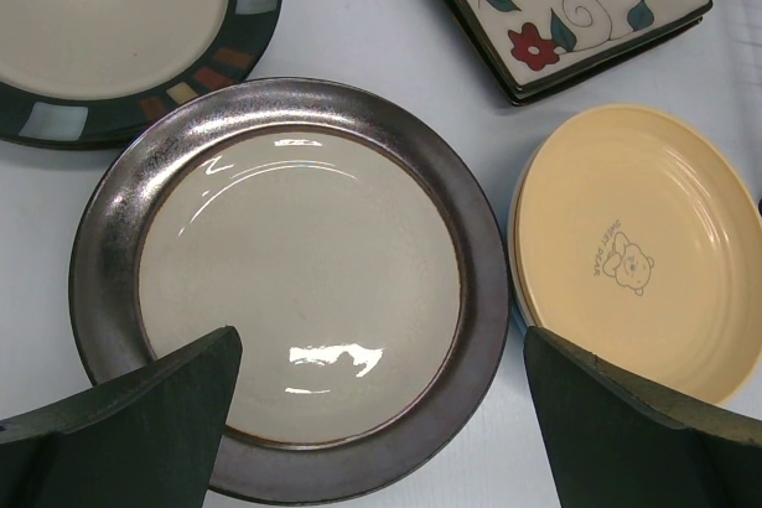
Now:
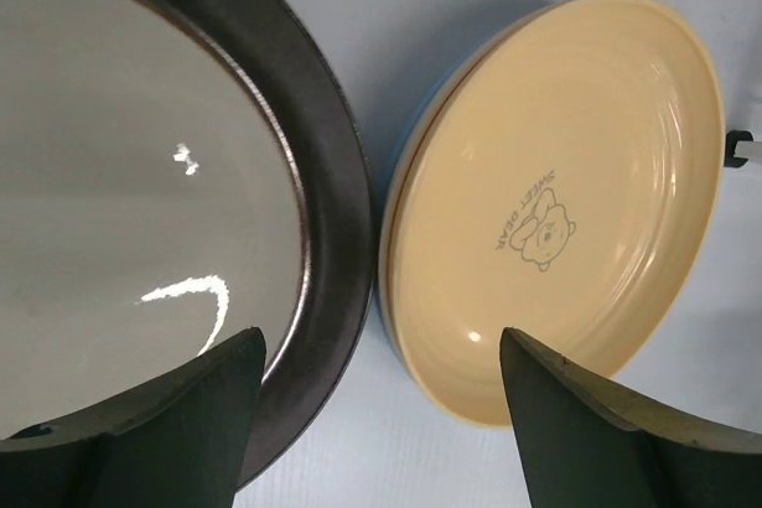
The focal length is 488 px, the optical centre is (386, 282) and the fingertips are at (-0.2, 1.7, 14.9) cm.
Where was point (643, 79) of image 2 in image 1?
[664, 159]
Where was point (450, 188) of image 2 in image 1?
[546, 229]
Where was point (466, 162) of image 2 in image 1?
[551, 216]
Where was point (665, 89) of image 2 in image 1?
[683, 165]
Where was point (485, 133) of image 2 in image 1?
[560, 194]
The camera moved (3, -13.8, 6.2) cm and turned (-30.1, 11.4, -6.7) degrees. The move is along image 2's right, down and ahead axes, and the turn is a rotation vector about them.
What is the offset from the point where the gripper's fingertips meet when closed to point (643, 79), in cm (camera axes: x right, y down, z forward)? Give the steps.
In image 1: (664, 159)
Lens distortion: small
Corrected for the turn = (664, 159) rotated by (30.1, -11.4, 6.7) degrees = (638, -115)
Shift in y = -115 − 79 = -194 px
Pixels from centre = -115 − 282 = -397 px
Depth = (focal length × move down − pixels from centre × move ahead) ÷ shift = (488 × (-13.8) − (-397) × 6.2) ÷ (-194) = (-6734.4 − (-2461.4)) ÷ (-194) = -4273 ÷ (-194) = 22.0 cm
Right of the camera ≈ 11.8 cm
Down from the camera ≈ -9.3 cm
Offset = (right, down, depth) − fingertips = (11.8, -9.3, 22.0) − (-0.2, 1.7, 14.9) = (12.0, -11.0, 7.1) cm
Between the fingers? no
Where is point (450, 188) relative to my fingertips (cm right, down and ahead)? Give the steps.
In image 1: (546, 229)
Lens distortion: small
Corrected for the turn = (546, 229) rotated by (30.1, -11.4, 6.7) degrees = (487, -46)
Shift in y = -46 − 188 = -234 px
Pixels from centre = -46 − 282 = -328 px
Depth = (focal length × move down − pixels from centre × move ahead) ÷ shift = (488 × (-13.8) − (-328) × 6.2) ÷ (-234) = (-6734.4 − (-2033.6)) ÷ (-234) = -4700.8 ÷ (-234) = 20.1 cm
Right of the camera = (x − centre x) × depth ÷ focal length = (450 − 386) × 20.1 ÷ 488 = 2.6 cm
Down from the camera = (y − centre y) × depth ÷ focal length = (188 − 282) × 20.1 ÷ 488 = -3.9 cm
Offset = (right, down, depth) − fingertips = (2.6, -3.9, 20.1) − (-0.2, 1.7, 14.9) = (2.8, -5.6, 5.2) cm
Between the fingers? no
